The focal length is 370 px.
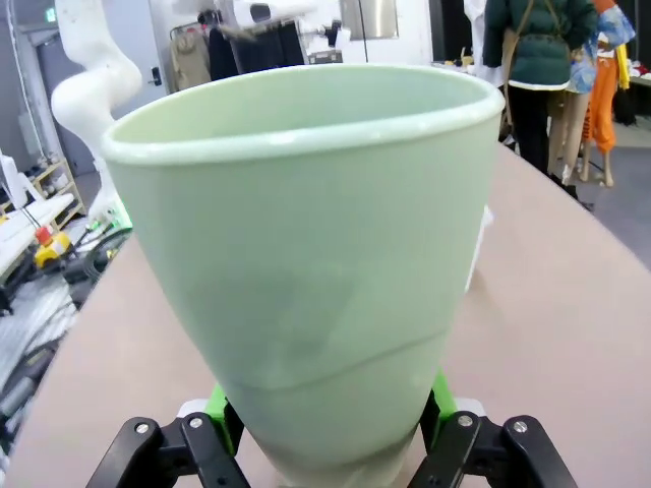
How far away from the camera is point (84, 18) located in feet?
1.716

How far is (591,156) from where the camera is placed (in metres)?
2.513

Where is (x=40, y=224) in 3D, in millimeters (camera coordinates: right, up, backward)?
(-819, 94, -831)

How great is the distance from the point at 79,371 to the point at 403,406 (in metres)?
0.306

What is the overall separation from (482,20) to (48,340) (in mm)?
2153

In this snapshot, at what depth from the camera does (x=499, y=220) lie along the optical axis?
37.5 cm

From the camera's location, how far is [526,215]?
376mm

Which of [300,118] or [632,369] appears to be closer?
[300,118]

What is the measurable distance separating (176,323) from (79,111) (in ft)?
1.870

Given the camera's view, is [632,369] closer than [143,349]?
Yes

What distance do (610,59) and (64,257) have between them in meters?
2.835

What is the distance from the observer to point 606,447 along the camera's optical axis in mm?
158

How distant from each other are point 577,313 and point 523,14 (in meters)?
1.636

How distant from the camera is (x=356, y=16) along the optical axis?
3.297 meters

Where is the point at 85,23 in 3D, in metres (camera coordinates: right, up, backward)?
(-0.491, 0.476, -0.529)

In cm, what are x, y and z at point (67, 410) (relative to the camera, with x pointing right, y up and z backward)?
(-21.3, -12.6, -23.3)

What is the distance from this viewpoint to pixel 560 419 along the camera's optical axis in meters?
0.185

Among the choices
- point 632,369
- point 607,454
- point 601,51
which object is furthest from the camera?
point 601,51

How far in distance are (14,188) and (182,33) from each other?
11.099 ft

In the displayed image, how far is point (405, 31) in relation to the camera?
337.5cm

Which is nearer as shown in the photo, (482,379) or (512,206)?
(482,379)

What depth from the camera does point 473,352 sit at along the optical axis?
0.796 feet

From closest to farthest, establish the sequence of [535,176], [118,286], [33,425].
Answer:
[33,425] < [118,286] < [535,176]
